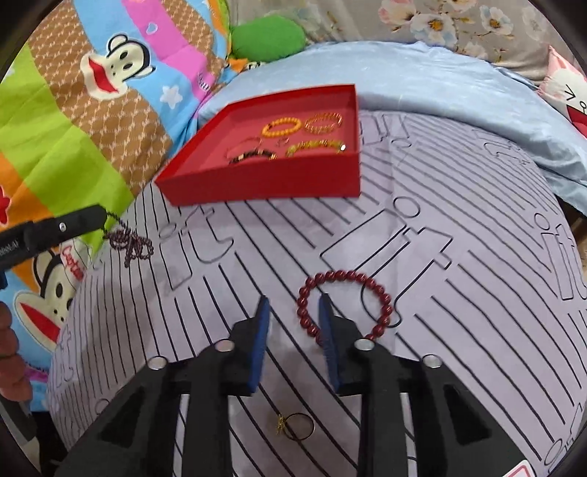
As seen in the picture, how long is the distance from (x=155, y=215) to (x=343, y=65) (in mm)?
577

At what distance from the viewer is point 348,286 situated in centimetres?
15.8

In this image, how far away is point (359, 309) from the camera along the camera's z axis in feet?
0.480

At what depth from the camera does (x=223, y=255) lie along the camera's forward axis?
0.202m

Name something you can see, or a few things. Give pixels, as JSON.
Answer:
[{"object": "strand", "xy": [130, 244]}, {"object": "thin gold ring", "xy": [297, 425]}, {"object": "dark red bead bracelet", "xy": [344, 275]}]

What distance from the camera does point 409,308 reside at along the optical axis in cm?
13.7

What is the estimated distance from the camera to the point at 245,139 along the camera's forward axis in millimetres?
332

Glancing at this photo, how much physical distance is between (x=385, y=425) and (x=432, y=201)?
197mm

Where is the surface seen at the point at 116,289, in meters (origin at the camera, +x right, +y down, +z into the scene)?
(-0.220, 0.052, 0.214)

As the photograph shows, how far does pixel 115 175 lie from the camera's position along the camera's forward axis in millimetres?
300

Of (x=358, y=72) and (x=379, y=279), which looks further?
(x=358, y=72)

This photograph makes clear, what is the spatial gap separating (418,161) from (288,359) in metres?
0.238

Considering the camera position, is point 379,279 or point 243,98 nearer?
point 379,279

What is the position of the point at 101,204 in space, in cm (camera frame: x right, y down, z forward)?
(-33.9, -7.5, 28.6)

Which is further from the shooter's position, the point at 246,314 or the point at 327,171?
the point at 327,171

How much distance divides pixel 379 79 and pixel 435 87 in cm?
11.6

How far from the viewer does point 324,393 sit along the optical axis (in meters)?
0.120

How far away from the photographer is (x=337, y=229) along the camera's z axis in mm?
189
